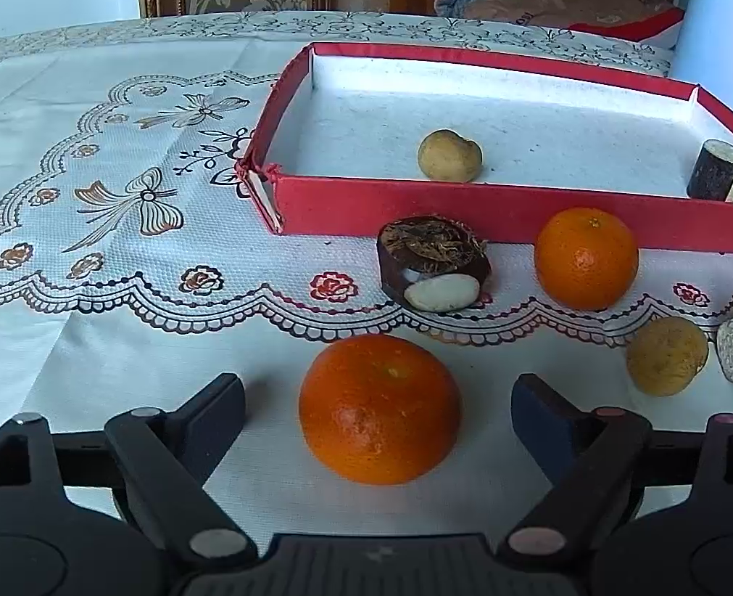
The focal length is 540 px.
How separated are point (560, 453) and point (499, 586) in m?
0.058

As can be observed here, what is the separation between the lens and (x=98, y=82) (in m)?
0.385

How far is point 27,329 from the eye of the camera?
0.591 ft

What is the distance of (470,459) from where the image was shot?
15.5 centimetres

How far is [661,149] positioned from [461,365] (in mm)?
253

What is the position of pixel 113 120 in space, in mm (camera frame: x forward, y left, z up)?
(326, 172, 116)

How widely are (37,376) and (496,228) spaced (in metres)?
0.189

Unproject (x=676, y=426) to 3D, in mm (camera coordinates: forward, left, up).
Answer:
(161, -105, -46)

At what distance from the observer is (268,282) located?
8.25 inches

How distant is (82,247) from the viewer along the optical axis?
220 millimetres

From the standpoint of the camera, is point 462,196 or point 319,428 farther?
point 462,196

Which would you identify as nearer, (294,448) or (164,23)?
(294,448)

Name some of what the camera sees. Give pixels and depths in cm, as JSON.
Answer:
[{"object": "small brown fruit", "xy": [449, 154], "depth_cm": 25.3}, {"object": "red tray", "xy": [528, 223], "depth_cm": 22.2}, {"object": "large orange", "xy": [380, 409], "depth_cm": 13.3}]

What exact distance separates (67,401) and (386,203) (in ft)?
0.458

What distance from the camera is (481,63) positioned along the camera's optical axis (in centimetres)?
35.6

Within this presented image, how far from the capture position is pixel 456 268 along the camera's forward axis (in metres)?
0.188

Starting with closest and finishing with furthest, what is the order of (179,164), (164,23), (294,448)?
1. (294,448)
2. (179,164)
3. (164,23)

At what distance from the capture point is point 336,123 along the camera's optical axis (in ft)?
1.050
